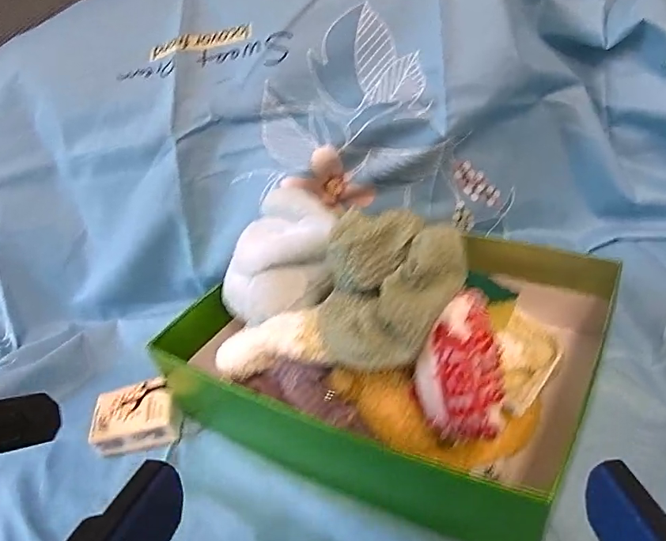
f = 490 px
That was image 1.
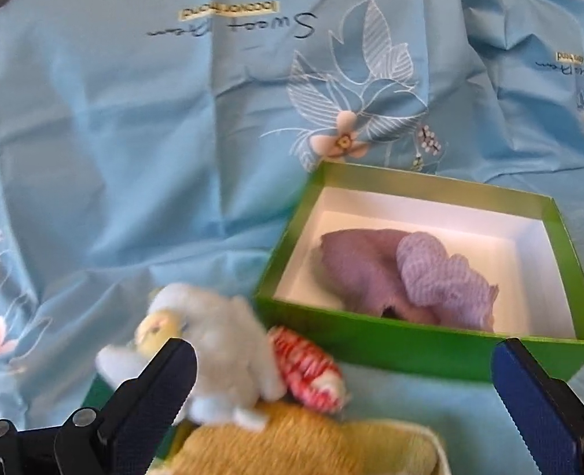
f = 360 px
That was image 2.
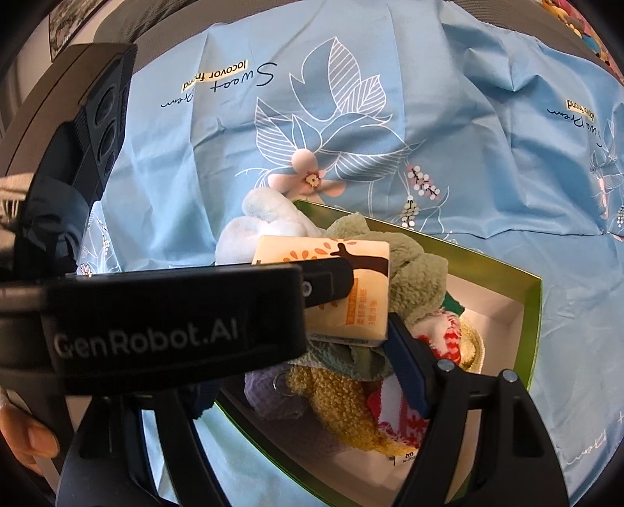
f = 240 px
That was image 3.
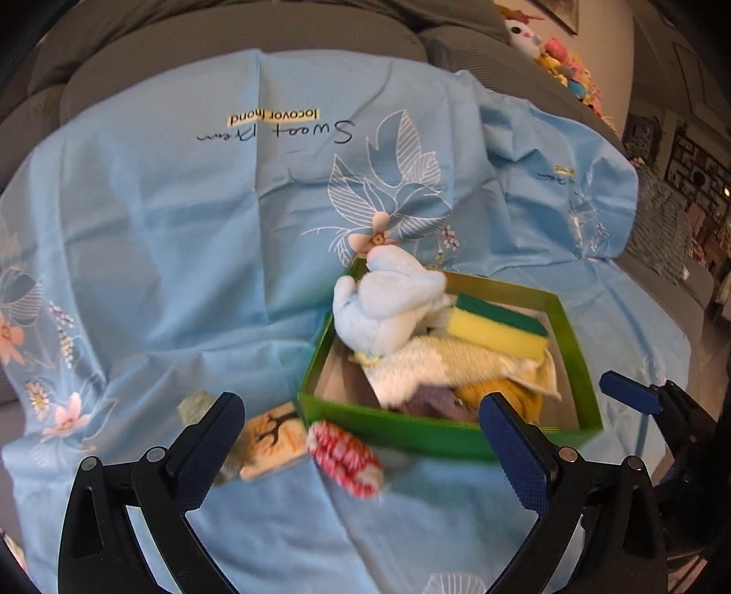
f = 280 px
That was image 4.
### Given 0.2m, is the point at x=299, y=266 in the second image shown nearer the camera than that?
no

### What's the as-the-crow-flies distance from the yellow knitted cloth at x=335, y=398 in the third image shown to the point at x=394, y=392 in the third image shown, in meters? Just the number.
0.043

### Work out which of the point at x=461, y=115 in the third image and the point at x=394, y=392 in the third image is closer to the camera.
point at x=394, y=392 in the third image

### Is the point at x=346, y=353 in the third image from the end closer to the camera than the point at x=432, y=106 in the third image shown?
no

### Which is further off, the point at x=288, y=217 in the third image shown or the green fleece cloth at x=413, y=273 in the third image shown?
point at x=288, y=217 in the third image shown

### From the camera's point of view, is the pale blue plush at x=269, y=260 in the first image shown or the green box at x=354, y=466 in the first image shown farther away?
pale blue plush

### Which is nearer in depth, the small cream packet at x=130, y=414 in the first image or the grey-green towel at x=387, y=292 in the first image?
grey-green towel

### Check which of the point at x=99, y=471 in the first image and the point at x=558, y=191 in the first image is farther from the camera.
point at x=558, y=191 in the first image

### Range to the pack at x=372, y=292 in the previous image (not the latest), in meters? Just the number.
0.102

